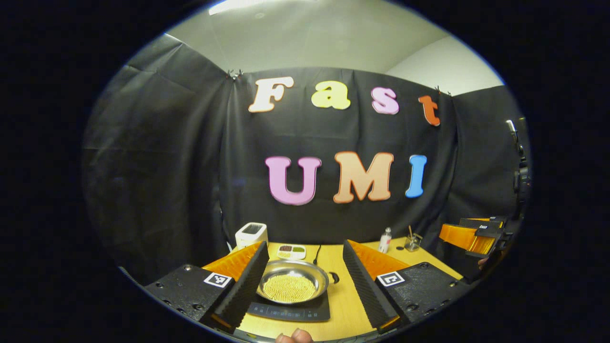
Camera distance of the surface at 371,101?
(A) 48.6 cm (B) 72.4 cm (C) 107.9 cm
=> (B) 72.4 cm
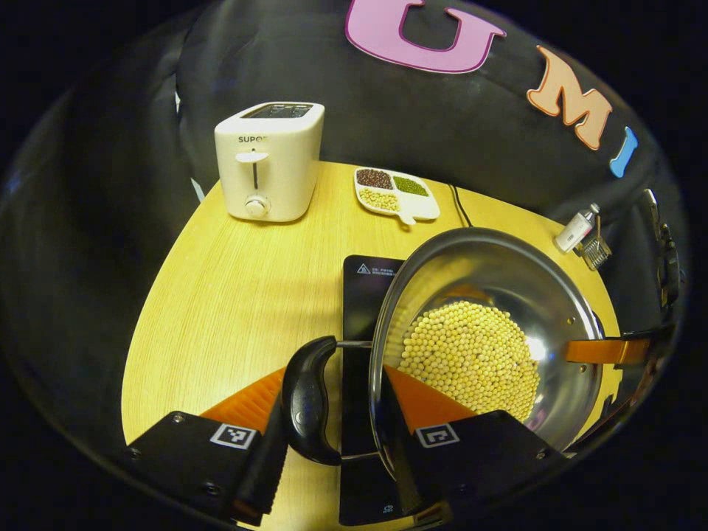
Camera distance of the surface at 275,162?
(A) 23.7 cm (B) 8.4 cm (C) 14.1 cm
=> (A) 23.7 cm
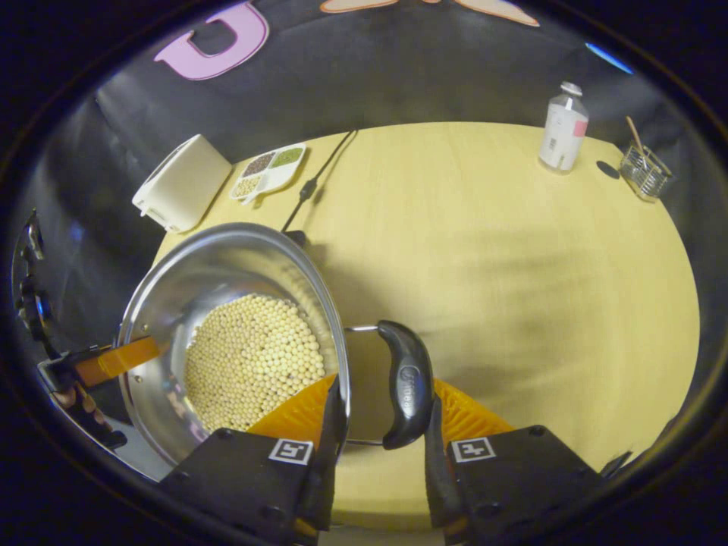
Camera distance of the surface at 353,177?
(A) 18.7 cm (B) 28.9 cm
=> (B) 28.9 cm
